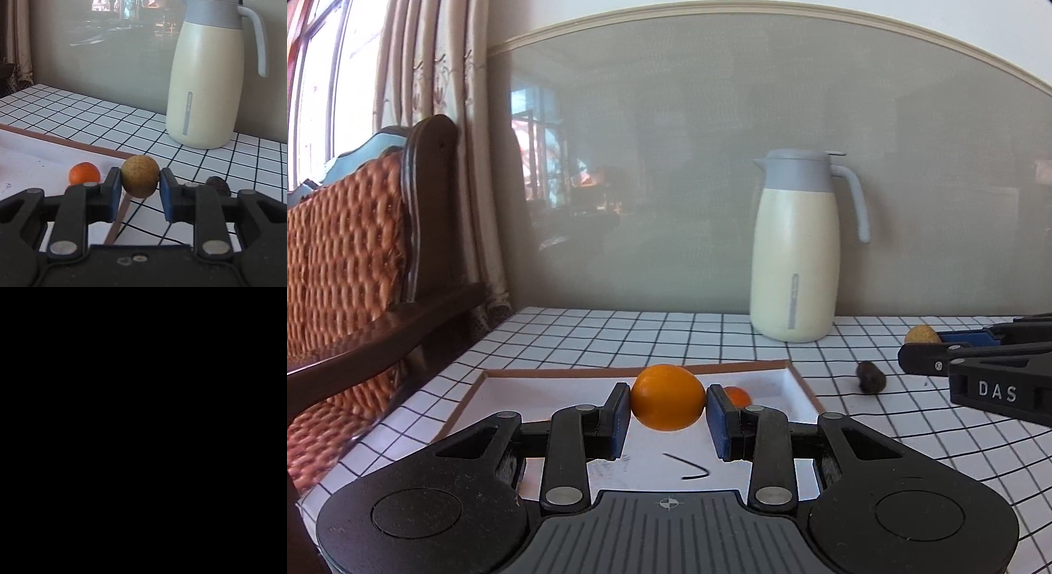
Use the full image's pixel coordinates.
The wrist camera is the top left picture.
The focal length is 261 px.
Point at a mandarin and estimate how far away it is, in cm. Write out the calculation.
Pixel: (85, 173)
Edges: (68, 174), (100, 171)
Apparent size = √((100 − 68)² + (174 − 171)²) = 32 px
True size ≈ 4.2 cm
Distance = focal length × true size / apparent size = 261 × 4.2 / 32 = 34.3 cm
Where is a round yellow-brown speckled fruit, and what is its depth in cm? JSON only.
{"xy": [140, 176], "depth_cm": 13.3}
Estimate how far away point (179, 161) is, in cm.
42.4
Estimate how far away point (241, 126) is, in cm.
55.1
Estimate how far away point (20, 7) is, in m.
0.671
